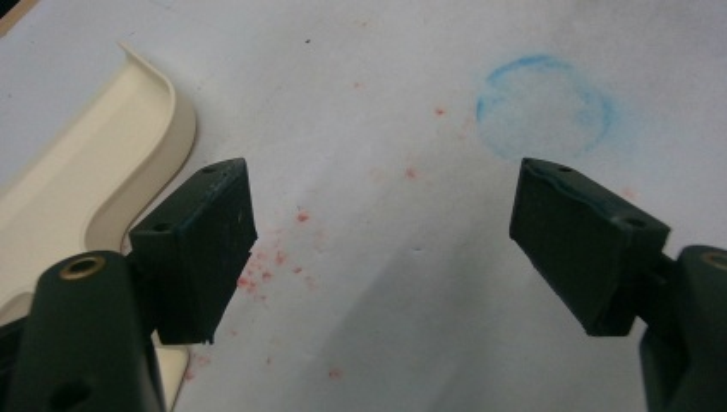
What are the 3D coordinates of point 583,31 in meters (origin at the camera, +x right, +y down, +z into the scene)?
(0.086, -0.068, 0.144)

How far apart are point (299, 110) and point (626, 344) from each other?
149 millimetres

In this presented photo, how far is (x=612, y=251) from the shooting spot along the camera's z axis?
0.070 m

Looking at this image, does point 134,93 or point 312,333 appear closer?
point 312,333

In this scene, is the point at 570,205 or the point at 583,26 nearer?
the point at 570,205

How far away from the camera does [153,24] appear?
239mm

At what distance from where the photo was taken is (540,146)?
0.131m

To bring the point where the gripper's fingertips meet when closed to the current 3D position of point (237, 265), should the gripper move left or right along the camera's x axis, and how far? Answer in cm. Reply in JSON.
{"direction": "left", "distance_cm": 3.8}

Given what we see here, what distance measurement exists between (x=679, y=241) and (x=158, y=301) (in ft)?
0.453

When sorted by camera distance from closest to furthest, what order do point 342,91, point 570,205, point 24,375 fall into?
1. point 24,375
2. point 570,205
3. point 342,91

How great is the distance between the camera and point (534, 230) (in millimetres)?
94

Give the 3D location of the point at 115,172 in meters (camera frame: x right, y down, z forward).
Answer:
(-0.129, -0.018, 0.192)

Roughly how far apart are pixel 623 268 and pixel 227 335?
0.126m

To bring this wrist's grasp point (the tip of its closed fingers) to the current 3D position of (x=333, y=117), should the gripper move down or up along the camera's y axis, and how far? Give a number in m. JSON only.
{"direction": "up", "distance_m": 0.034}

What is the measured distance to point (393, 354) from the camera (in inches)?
4.68

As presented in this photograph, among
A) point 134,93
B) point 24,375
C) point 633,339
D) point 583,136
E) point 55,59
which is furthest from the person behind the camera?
point 55,59

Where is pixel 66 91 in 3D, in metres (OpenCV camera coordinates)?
(-0.192, -0.074, 0.238)

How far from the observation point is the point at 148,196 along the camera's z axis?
169mm

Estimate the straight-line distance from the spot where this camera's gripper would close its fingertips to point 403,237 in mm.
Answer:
31

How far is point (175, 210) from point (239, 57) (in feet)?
0.486

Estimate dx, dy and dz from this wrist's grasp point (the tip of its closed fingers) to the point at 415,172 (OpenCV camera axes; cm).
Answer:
(1.5, -0.8, 3.4)

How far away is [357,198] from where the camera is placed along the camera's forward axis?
0.475 feet

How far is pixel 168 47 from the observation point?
0.734 feet

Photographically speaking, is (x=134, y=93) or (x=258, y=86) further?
(x=134, y=93)

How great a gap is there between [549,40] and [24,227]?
10.56 inches

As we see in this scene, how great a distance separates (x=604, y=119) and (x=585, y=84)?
0.052 feet

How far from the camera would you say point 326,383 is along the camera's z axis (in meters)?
0.121
